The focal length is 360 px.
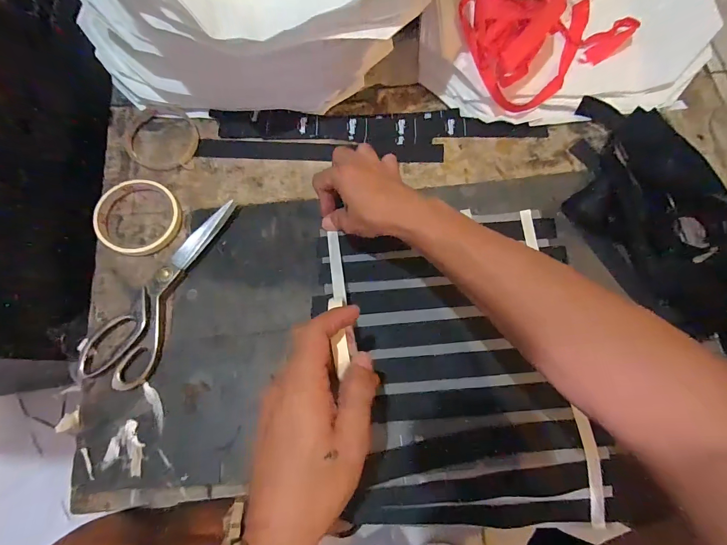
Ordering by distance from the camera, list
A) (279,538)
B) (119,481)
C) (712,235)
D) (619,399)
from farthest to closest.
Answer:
(712,235)
(119,481)
(619,399)
(279,538)

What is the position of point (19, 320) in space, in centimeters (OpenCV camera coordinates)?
(-39.0, 5.4, 40.7)

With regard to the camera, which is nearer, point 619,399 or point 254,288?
point 619,399

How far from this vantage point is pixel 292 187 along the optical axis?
1.427 feet

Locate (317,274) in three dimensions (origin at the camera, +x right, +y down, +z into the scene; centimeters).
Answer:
(-5.1, 0.3, 40.0)

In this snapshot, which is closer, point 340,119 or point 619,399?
point 619,399

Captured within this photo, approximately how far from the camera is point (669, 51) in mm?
433

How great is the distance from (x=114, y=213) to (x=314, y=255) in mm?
235

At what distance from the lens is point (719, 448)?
0.195 metres

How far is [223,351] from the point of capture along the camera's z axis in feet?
1.231

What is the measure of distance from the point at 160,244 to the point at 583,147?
0.520 metres

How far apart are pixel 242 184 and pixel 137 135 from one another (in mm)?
147

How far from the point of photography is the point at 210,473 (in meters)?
0.340

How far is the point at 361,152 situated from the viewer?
40.2cm

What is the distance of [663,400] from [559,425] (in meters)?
0.152

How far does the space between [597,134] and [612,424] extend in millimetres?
363

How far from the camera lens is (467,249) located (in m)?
0.281

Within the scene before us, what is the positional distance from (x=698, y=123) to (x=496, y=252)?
385mm

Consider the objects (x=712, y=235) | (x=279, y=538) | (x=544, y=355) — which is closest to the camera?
(x=279, y=538)

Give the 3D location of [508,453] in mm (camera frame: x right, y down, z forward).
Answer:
(141, 177, 350)

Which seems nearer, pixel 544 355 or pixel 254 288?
pixel 544 355

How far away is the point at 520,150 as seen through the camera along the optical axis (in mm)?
446

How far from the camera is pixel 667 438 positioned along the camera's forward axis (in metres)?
0.209
